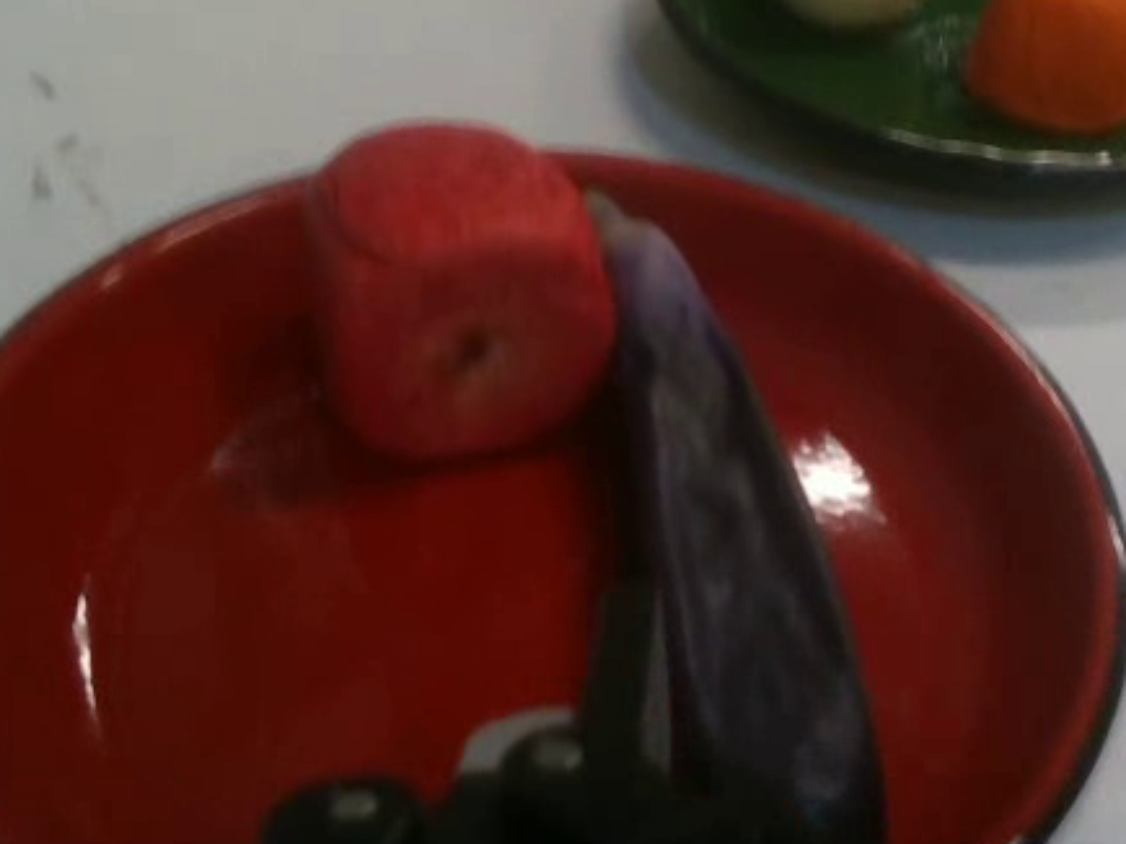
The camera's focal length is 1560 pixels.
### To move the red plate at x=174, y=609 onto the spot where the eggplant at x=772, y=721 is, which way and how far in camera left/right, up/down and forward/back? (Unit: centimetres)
Right 12.2 centimetres; down 1.2 centimetres; back 4.7 centimetres.

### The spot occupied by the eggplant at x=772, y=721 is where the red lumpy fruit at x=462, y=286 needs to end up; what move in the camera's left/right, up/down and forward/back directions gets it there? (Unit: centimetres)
Right 6.5 centimetres; down 8.0 centimetres; back 6.1 centimetres.

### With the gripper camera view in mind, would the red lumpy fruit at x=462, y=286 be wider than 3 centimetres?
Yep.

